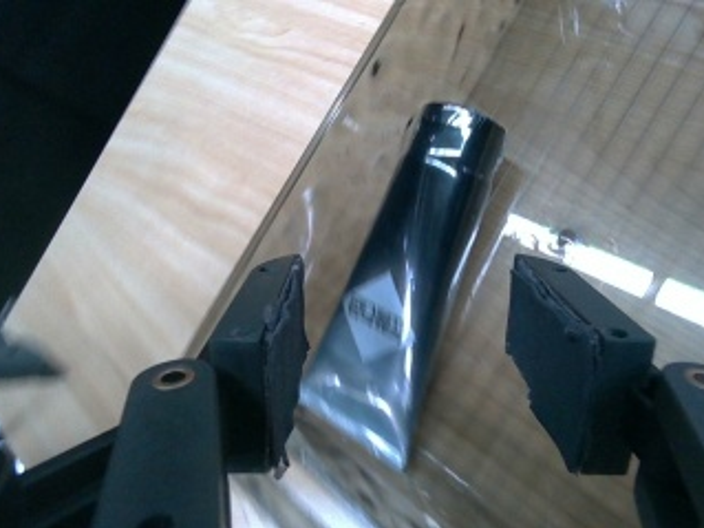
Tell me the distance between pixel [570, 396] and the black tube @ [418, 288]. (in centimetres) Use a full sentence. -> The direct distance between pixel [570, 396] and the black tube @ [418, 288] works out to 11.5 centimeters.
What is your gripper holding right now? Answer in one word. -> Nothing
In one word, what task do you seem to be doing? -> Grasping
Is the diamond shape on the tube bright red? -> No, it's silvery grey.
In this picture, how far from the camera is the black tube @ [418, 288], in centimetres? Use a full sentence. -> Measured from the camera, the black tube @ [418, 288] is 19.0 centimeters away.
what depth is pixel [164, 294] at
(in centimetres) Use a full sentence. -> In this image, the depth of pixel [164, 294] is roughly 29.6 centimeters.
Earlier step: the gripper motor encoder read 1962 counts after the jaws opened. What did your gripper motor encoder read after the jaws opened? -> It read 1962 counts.
